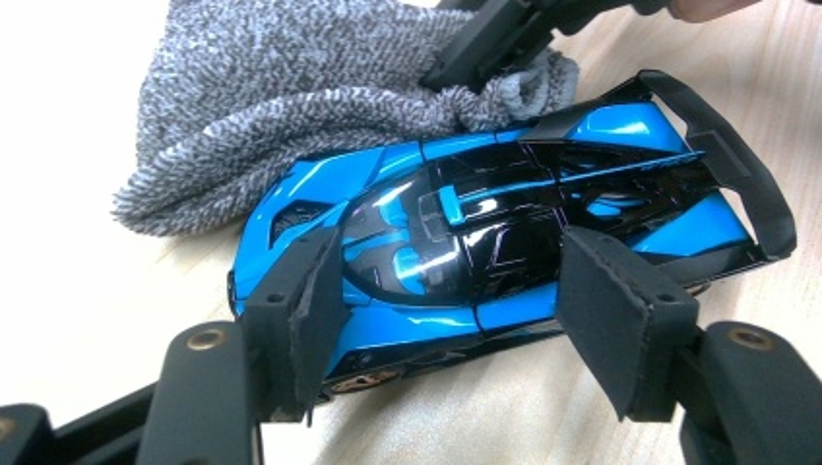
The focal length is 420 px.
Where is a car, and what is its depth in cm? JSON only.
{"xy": [448, 210], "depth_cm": 9.5}
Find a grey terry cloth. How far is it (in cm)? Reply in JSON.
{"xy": [284, 76], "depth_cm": 12.7}
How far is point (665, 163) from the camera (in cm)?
10.2
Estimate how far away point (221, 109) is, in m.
0.13
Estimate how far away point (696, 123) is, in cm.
12.1
